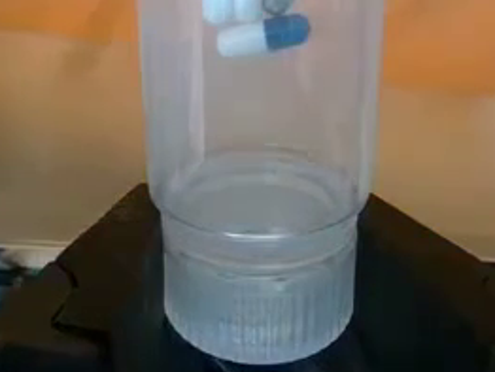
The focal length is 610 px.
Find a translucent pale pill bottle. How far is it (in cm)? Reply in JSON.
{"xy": [263, 99], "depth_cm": 9.2}
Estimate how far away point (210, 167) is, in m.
0.095
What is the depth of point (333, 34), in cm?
8.9
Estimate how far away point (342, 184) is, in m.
0.095
